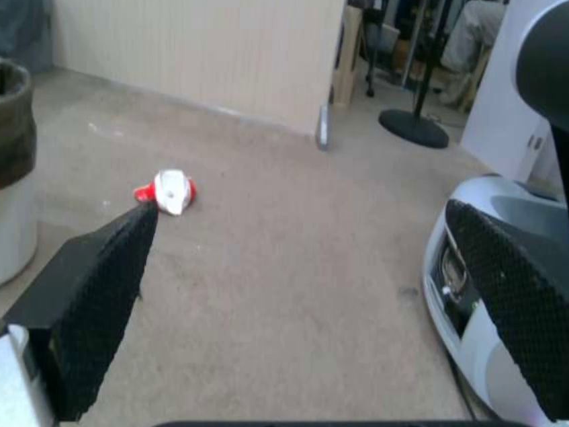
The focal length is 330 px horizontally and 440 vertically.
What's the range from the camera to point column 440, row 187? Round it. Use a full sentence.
In this image, the depth of point column 440, row 187 is roughly 140cm.
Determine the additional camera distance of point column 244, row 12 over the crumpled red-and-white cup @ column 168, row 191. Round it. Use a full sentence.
Depth-wise, point column 244, row 12 exceeds the crumpled red-and-white cup @ column 168, row 191 by 54cm.
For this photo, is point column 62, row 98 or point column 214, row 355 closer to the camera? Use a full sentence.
In the depth comparison of point column 62, row 98 and point column 214, row 355, the closer one is point column 214, row 355.
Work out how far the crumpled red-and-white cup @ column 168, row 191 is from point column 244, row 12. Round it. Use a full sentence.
The straight-line distance between the crumpled red-and-white cup @ column 168, row 191 and point column 244, row 12 is 82cm.
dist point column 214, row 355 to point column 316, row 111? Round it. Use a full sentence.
Going straight from point column 214, row 355 to point column 316, row 111 covers 115cm.
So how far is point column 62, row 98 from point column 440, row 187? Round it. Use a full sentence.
Taking depth into account, point column 62, row 98 and point column 440, row 187 are 155cm apart.
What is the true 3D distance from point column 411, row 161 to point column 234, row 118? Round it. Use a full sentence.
From point column 411, row 161 to point column 234, row 118 it is 85cm.
